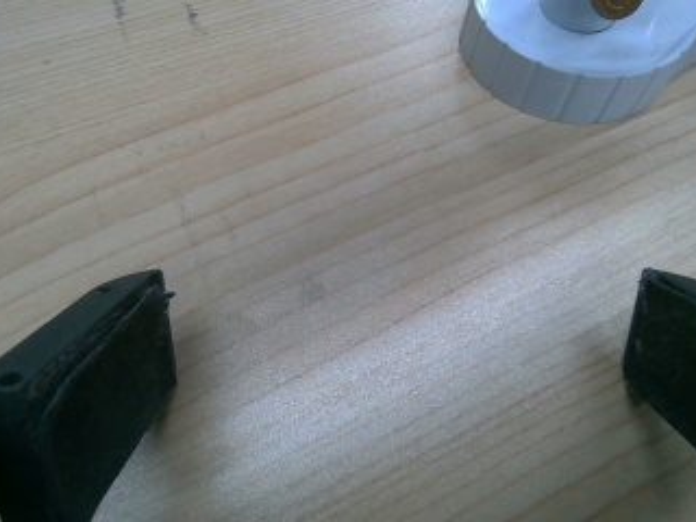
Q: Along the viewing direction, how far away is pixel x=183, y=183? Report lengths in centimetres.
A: 11.9 centimetres
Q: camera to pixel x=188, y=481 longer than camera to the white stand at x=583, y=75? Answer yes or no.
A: no
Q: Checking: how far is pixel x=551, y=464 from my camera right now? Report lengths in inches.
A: 3.5 inches
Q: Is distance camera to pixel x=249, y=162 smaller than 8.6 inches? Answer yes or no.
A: yes
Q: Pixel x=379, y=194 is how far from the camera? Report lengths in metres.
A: 0.117 metres
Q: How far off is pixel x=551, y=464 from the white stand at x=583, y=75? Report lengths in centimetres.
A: 8.9 centimetres
